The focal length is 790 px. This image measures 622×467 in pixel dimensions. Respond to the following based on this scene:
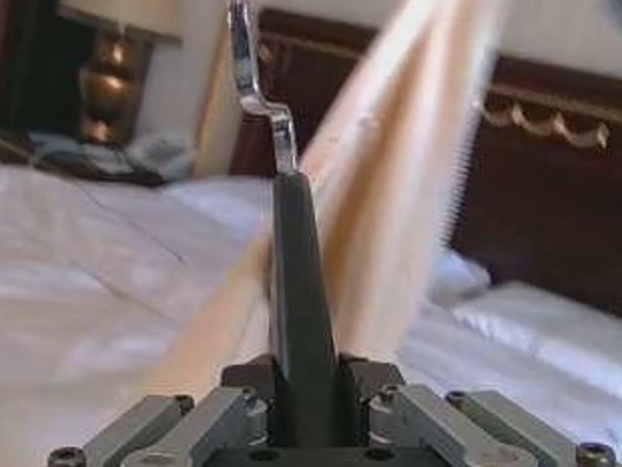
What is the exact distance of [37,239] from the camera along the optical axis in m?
1.53

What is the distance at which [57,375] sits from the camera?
97.3 centimetres

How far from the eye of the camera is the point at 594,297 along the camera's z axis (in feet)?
6.13

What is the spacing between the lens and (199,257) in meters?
1.49

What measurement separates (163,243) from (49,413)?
2.187 feet

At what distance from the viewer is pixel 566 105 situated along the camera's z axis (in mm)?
1910

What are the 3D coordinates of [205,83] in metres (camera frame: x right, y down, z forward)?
(-0.369, -0.528, 2.733)

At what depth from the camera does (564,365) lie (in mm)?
1423

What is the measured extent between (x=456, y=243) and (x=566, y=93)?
1.538ft

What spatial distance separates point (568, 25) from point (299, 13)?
820mm

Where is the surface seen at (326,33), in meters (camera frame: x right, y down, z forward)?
(0.044, -0.600, 2.346)

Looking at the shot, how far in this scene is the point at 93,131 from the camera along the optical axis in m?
2.72

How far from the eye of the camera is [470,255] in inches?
81.27

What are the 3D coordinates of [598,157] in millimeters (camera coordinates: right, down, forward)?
(665, -178, 1864)

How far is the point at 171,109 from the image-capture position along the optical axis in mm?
2843
